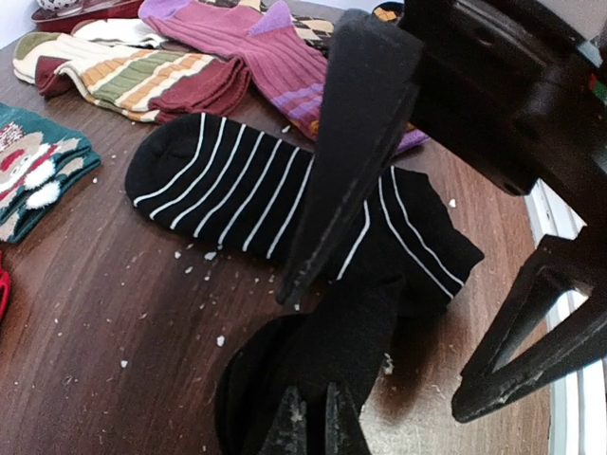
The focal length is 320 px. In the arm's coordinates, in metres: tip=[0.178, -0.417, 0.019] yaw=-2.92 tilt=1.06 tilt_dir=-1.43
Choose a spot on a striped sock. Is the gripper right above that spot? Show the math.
Striped sock: pixel (220, 182)
Where the gripper would land: (307, 405)
Error right in the image ≈ -0.047 m
Error up in the image ≈ 0.104 m
Image right, in the arm's axes = (cos(yaw), sin(yaw)) = (cos(-2.92), sin(-2.92)) = (-0.976, -0.220)
Image up, in the arm's axes = (-sin(yaw), cos(yaw)) = (0.220, -0.976)
Move = error right × image right + error up × image up = -0.047 × (-0.976, -0.220) + 0.104 × (0.220, -0.976) = (0.069, -0.091) m
Goal = tip + move = (0.178, -0.417) + (0.069, -0.091) = (0.247, -0.508) m
Distance to move = √(0.069² + (-0.091)²) = 0.114 m
Lined up (within 0.02 m)? 0.114 ≥ 0.02, so no
